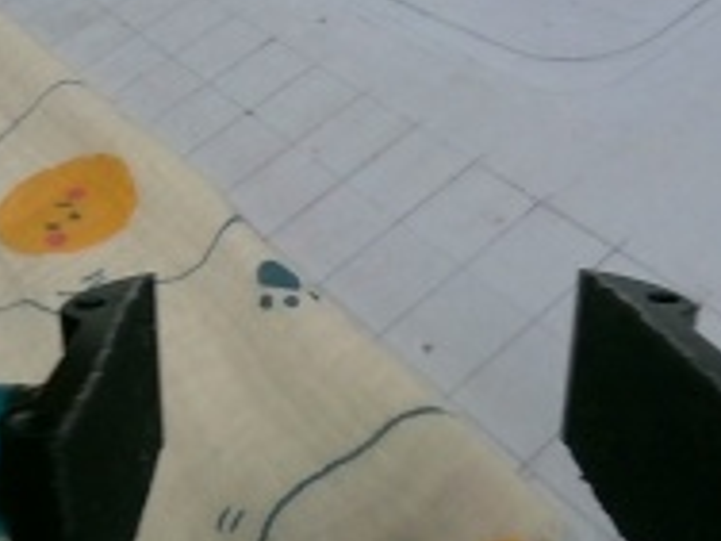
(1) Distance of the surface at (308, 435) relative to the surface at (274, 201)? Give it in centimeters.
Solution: about 6.3 cm
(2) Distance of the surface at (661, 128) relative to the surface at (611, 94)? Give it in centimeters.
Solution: about 1.6 cm
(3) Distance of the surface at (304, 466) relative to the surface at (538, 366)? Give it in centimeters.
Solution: about 4.8 cm
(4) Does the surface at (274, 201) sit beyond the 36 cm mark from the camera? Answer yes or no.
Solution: no
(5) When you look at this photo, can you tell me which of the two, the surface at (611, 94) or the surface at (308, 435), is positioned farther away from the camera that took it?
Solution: the surface at (611, 94)
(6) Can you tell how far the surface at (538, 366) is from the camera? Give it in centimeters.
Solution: about 15.9 cm
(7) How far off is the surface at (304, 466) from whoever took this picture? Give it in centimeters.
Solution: about 15.2 cm
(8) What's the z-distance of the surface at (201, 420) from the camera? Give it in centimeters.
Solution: about 16.2 cm
